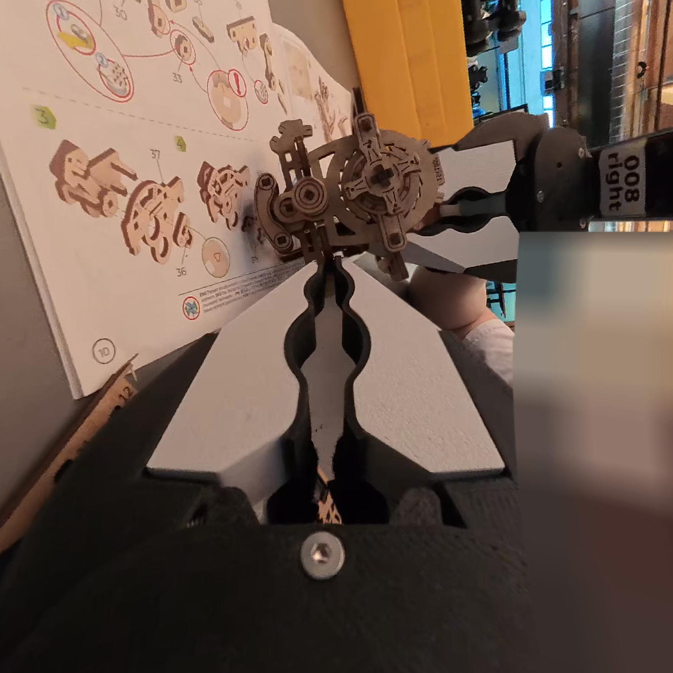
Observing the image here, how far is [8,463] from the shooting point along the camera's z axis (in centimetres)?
7.6

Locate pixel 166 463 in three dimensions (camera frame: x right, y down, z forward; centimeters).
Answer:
(-3.0, 2.2, 6.9)

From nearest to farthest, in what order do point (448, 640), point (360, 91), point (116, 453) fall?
point (448, 640) → point (116, 453) → point (360, 91)

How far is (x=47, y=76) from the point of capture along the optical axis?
8.1 centimetres

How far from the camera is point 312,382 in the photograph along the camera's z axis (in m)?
0.206

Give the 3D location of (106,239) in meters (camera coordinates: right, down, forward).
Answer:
(-0.060, -0.026, 0.095)

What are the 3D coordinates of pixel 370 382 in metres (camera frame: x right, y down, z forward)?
(0.007, 0.009, 0.083)

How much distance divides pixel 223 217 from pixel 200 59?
0.195 ft

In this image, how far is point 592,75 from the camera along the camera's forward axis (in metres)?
4.495

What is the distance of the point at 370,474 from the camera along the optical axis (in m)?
0.076

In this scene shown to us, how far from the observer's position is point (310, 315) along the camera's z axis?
0.349 ft

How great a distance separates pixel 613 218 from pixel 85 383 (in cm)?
26.1

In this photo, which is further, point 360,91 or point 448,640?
point 360,91

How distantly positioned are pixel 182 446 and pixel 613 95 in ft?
21.394

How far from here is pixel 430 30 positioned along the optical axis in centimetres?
30.7

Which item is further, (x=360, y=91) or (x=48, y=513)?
(x=360, y=91)

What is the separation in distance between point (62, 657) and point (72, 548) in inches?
0.60

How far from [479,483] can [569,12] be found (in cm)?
665.6

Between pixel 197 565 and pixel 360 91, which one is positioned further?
pixel 360 91

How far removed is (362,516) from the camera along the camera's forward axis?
204mm

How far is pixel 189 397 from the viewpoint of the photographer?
0.080 metres

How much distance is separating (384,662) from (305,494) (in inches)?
5.39

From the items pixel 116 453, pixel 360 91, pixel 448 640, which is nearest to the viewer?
pixel 448 640
